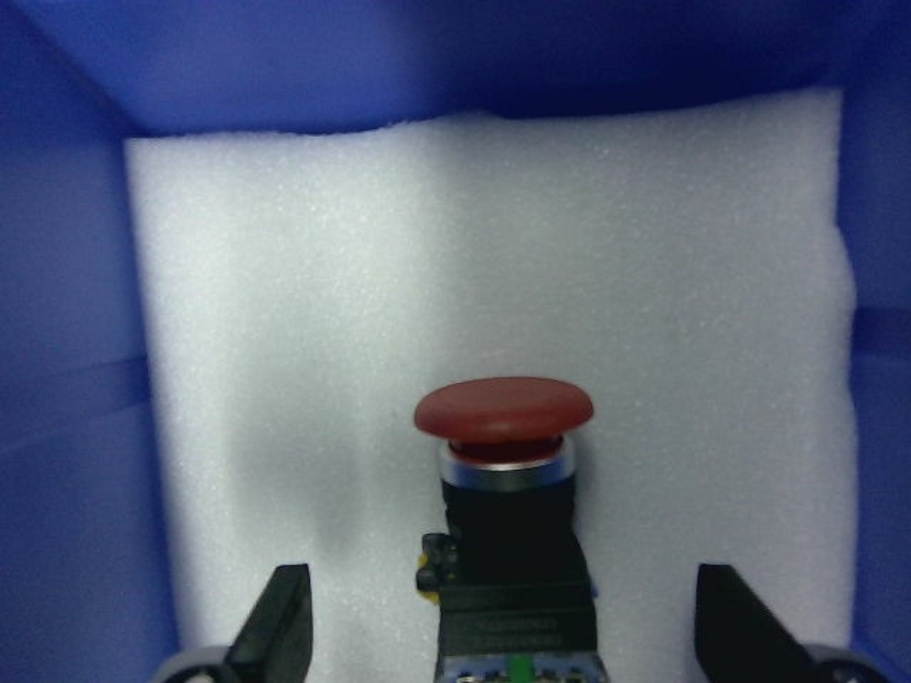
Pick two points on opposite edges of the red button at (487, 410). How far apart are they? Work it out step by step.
True span ≈ 3.7 cm
Edges: (416, 410), (592, 410)
Span in pixels = 592 − 416 = 176 px
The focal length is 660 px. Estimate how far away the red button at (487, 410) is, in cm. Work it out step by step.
Distance = focal length × true span / span in pixels = 660 × 3.7 / 176 = 13.9 cm
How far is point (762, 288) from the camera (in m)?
0.16
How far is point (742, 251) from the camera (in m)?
0.16
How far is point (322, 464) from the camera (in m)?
0.17
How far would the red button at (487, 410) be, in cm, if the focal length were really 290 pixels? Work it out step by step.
Distance = focal length × true span / span in pixels = 290 × 3.7 / 176 = 6.1 cm
